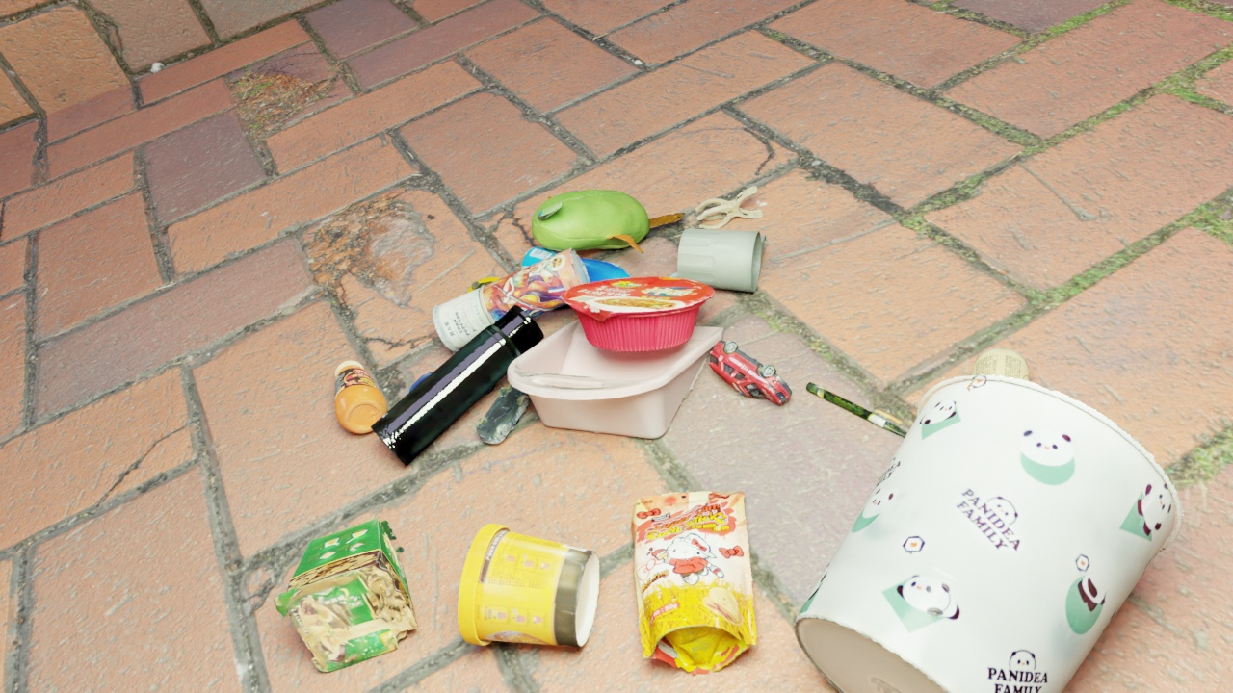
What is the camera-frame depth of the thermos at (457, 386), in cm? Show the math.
Edges: (387, 447), (531, 318)
Actual size across the line of sight ≈ 25.2 cm
Size in pixels = sqrt((531 - 387)^2 + (447 - 318)^2) = 193 px
Focal length ≈ 880 px
Depth = focal length * actual size / size in pixels = 880 * 25.2 / 193 = 114.9 cm
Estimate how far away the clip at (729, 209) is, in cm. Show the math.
Edges: (695, 226), (759, 209)
Actual size across the line of sight ≈ 10.1 cm
Size in pixels = sqrt((759 - 695)^2 + (226 - 209)^2) = 66 px
Depth = focal length * actual size / size in pixels = 880 * 10.1 / 66 = 134.7 cm
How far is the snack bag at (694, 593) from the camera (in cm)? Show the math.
Edges: (686, 492), (701, 673)
Actual size across the line of sight ≈ 18.4 cm
Size in pixels = sqrt((701 - 686)^2 + (673 - 492)^2) = 182 px
Depth = focal length * actual size / size in pixels = 880 * 18.4 / 182 = 89.0 cm
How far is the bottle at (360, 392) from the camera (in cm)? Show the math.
Edges: (356, 361), (356, 434)
Actual size across the line of sight ≈ 10.1 cm
Size in pixels = 434 - 361 = 73 px
Depth = focal length * actual size / size in pixels = 880 * 10.1 / 73 = 121.8 cm
